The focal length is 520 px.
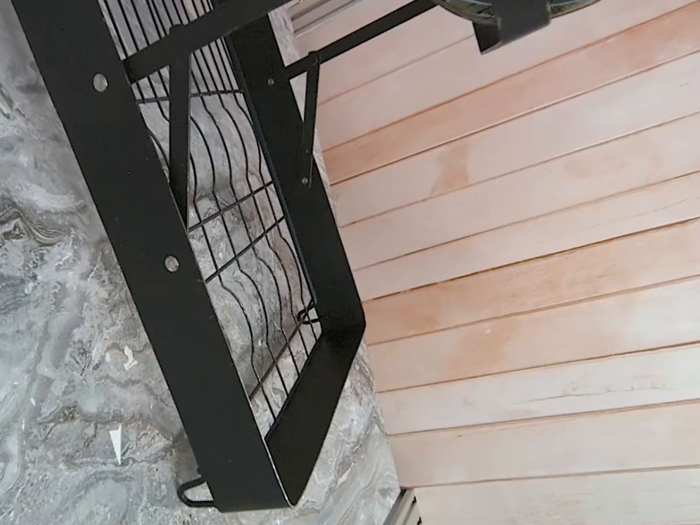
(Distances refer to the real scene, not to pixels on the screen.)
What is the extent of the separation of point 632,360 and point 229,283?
1.967ft

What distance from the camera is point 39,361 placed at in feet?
0.774

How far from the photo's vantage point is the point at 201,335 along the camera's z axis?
0.276m

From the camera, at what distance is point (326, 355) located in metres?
0.515

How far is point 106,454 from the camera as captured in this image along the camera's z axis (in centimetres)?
26.6

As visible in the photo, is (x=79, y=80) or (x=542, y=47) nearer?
(x=79, y=80)

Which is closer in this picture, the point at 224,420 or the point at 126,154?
the point at 126,154

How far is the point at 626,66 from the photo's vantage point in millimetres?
787

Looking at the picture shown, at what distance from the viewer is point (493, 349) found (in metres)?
0.826

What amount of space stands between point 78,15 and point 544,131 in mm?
692

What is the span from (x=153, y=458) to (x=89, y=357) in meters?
0.076

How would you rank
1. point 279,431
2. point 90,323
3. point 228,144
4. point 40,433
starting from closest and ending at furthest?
1. point 40,433
2. point 90,323
3. point 279,431
4. point 228,144

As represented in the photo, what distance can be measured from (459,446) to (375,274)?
0.891 feet

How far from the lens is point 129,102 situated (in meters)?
0.248

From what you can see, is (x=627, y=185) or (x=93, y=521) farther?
(x=627, y=185)

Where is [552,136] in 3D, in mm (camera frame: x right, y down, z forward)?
(264, -159, 807)

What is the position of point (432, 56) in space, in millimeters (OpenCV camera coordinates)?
(112, -287, 841)

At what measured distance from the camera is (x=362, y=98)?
0.866 meters

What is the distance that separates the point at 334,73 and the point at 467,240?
327 millimetres

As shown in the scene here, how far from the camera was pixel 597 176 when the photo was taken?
796mm

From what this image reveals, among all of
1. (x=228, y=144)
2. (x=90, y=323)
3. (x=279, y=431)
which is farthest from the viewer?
(x=228, y=144)

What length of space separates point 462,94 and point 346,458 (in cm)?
51.9

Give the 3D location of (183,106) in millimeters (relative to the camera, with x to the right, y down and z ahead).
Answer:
(-85, -73, 253)
